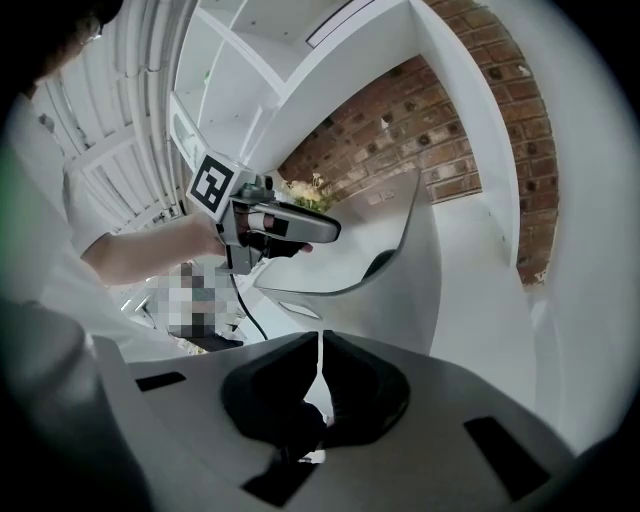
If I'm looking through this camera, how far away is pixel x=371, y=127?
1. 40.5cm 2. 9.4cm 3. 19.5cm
1
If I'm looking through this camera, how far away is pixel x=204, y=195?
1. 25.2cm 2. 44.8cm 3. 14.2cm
3
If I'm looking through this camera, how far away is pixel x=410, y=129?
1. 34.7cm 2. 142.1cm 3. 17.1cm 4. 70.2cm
1
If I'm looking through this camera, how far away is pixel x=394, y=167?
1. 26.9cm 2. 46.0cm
2
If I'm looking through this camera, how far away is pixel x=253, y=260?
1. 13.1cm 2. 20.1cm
2
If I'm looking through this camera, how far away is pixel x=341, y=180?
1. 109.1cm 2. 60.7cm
2
